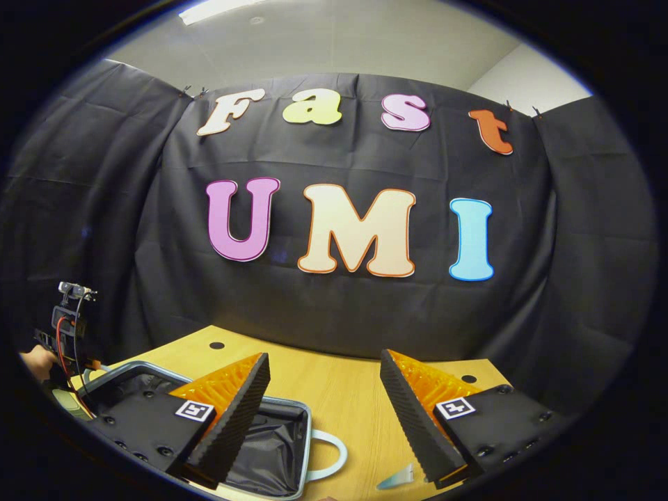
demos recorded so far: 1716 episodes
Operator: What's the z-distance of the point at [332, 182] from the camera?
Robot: 711 millimeters
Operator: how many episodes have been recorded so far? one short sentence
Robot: 1716 episodes have been recorded so far.
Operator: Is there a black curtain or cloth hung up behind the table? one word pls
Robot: Yes
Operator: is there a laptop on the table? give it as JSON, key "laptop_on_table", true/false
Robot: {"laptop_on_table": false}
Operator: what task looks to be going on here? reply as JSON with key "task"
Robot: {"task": "handling an open case on a table with hand-held grippers, maybe packing it or closing it"}
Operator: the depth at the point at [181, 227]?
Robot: 738 millimeters
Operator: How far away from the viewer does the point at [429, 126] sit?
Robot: 707 millimeters
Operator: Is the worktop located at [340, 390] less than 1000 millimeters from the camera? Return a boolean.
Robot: True
